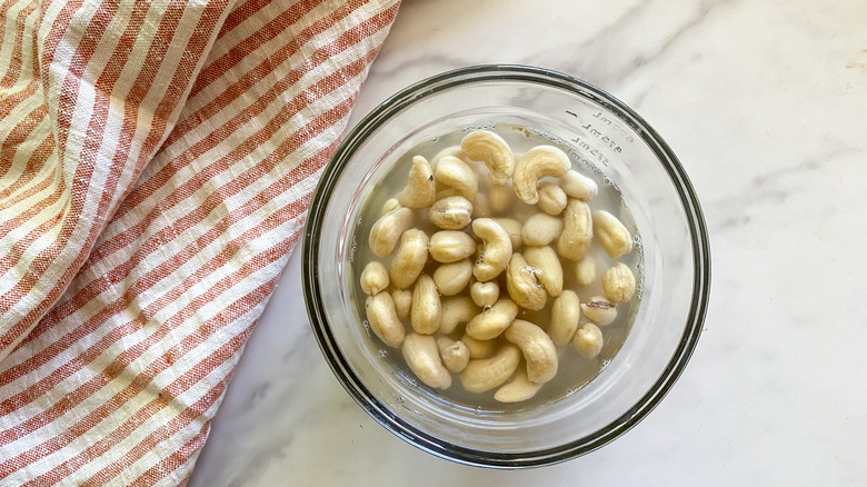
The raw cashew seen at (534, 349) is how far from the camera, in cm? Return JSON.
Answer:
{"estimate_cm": 38}
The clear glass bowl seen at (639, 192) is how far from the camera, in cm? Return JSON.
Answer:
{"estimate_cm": 41}
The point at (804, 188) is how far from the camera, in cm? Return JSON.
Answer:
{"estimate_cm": 44}
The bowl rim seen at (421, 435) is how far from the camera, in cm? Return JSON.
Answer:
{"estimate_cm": 38}
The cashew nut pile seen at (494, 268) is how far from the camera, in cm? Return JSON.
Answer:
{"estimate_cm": 38}
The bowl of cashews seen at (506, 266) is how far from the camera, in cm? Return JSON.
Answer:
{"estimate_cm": 38}
